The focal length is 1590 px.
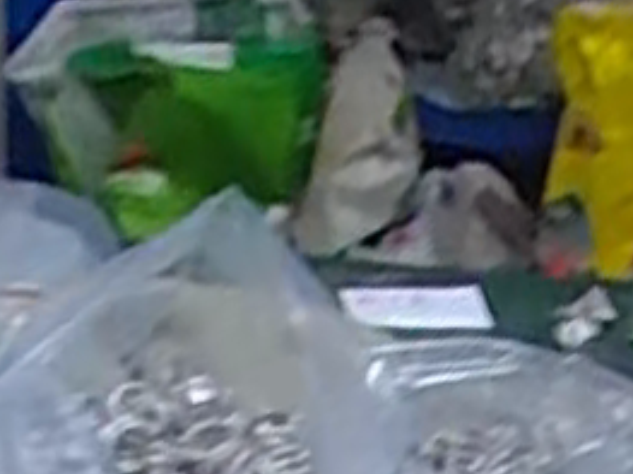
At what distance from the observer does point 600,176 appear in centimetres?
169.4

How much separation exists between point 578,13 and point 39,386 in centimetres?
121.1

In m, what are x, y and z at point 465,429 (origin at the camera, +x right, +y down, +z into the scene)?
(0.061, 0.078, 0.645)

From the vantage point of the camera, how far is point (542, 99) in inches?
75.37

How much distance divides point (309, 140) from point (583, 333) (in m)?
1.149

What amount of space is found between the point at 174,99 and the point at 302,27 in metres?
0.314

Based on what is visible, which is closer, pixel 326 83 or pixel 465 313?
pixel 465 313

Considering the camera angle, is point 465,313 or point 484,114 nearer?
point 465,313

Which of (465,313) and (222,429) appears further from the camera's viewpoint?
(465,313)

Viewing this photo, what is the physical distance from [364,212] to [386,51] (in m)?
0.267

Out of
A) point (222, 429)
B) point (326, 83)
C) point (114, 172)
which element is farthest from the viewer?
point (326, 83)

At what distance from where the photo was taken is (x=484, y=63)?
1.876 meters

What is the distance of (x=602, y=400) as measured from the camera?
2.403ft

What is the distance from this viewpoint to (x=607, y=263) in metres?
1.772

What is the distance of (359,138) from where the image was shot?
1.835 meters

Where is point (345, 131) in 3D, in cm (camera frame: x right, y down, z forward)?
(3.4, -12.3, 186.7)

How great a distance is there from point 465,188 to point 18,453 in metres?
1.469

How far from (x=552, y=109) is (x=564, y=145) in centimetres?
20.2

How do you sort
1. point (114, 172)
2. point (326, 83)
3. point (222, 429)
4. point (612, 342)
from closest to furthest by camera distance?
point (222, 429), point (612, 342), point (114, 172), point (326, 83)

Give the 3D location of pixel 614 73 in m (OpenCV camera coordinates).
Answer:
(0.305, -0.168, 1.617)

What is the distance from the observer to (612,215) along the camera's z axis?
1727 mm

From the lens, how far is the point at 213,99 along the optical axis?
183.2 cm

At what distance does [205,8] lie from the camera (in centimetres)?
189.4
